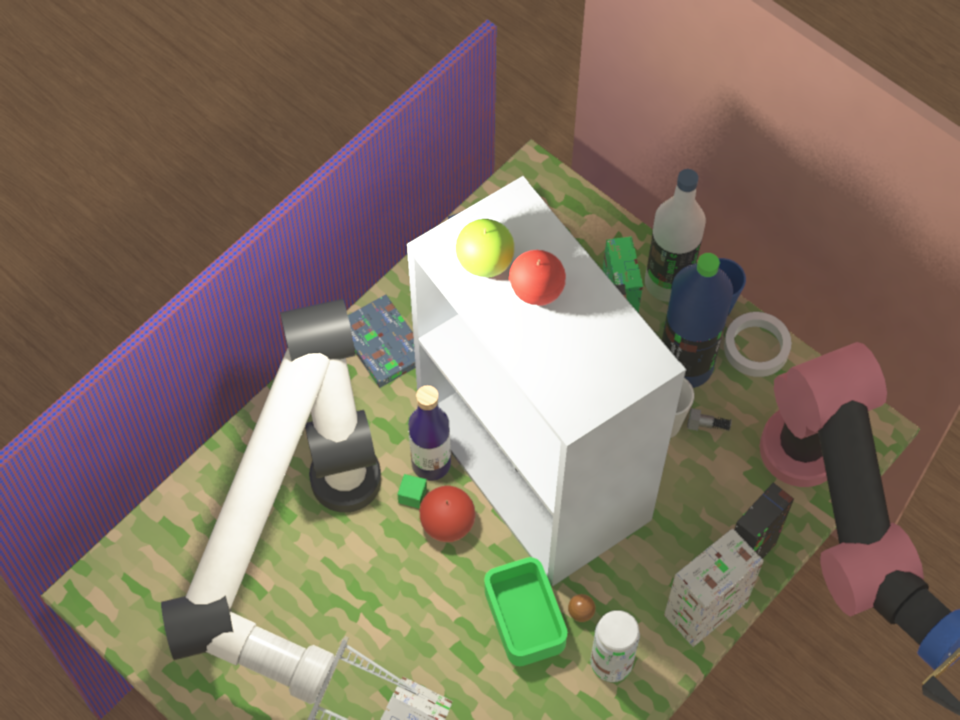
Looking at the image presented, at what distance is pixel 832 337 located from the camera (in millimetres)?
3027

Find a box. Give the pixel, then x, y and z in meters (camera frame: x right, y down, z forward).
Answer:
(712, 587), at (0.317, 0.311, 2.454)

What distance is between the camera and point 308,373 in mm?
2457

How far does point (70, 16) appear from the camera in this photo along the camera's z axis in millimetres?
4152

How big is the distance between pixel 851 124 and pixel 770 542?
61.2 centimetres

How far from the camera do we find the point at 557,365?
7.370 ft

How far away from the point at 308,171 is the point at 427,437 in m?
1.503

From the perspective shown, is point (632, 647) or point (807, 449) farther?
point (807, 449)

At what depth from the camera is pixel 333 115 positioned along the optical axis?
4.025 metres

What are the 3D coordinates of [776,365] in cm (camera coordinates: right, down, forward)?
(45.8, 0.8, 277.5)

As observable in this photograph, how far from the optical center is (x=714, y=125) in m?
2.830

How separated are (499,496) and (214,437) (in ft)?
1.465

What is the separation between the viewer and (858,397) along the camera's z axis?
96.94 inches

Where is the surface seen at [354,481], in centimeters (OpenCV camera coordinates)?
(-18.5, 17.9, 264.8)

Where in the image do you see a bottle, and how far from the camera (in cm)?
(697, 317), 258.2 cm

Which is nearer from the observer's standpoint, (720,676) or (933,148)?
(933,148)

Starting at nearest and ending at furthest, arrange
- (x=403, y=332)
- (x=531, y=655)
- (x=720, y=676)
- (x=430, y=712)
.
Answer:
(x=430, y=712)
(x=531, y=655)
(x=403, y=332)
(x=720, y=676)

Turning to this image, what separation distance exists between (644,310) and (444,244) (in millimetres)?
607

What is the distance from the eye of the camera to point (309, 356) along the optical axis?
245.7 centimetres
